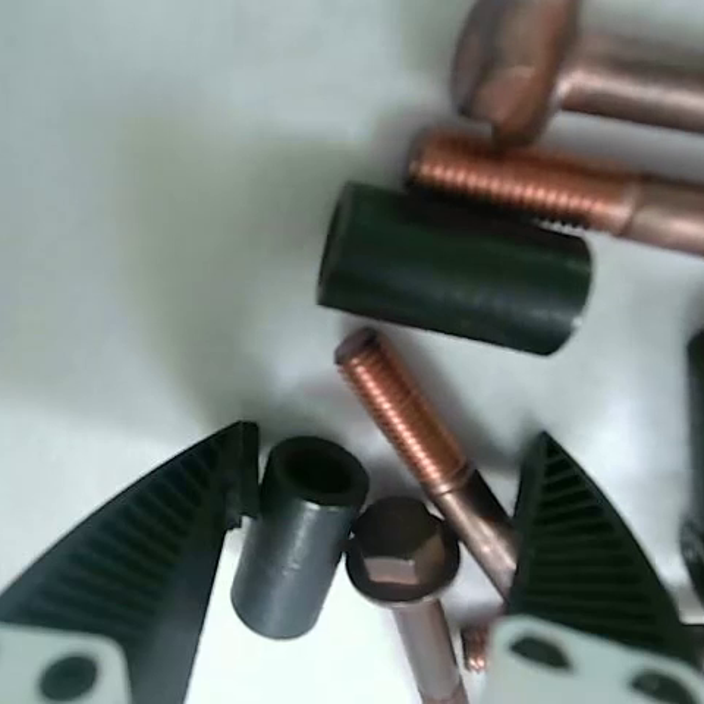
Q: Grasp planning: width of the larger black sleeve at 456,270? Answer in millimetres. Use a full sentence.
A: The width of the larger black sleeve at 456,270 is 20mm.
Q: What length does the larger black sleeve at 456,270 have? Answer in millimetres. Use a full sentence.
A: The estimated length of the larger black sleeve at 456,270 is 39mm.
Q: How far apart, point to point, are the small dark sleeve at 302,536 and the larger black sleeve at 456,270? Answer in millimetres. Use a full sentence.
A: The real-world distance between the small dark sleeve at 302,536 and the larger black sleeve at 456,270 is approximately 57mm.
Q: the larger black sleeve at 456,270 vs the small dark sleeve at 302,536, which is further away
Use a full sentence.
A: Of the larger black sleeve at 456,270 and the small dark sleeve at 302,536, the more distant from the viewpoint is the small dark sleeve.
